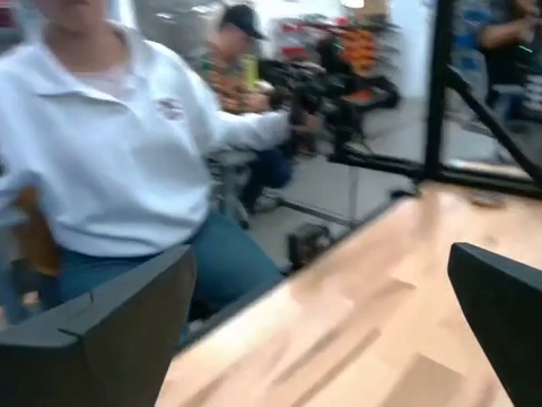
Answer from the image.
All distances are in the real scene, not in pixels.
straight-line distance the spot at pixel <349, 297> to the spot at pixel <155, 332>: 39.0 cm.
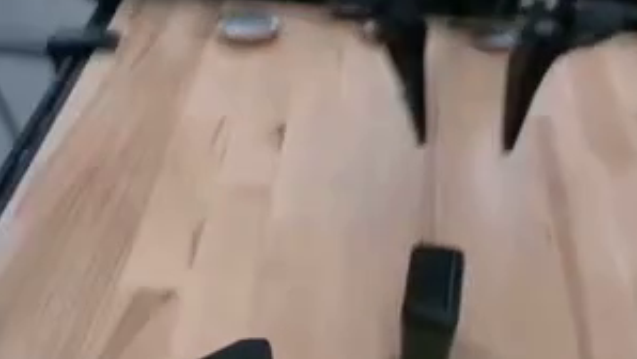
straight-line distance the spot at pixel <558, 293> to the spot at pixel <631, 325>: 5.5 cm.
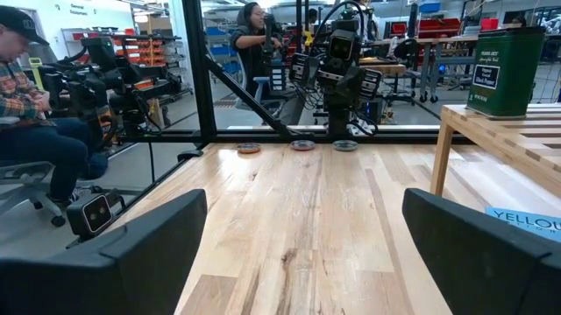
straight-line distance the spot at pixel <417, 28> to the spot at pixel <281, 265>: 486.8 cm.
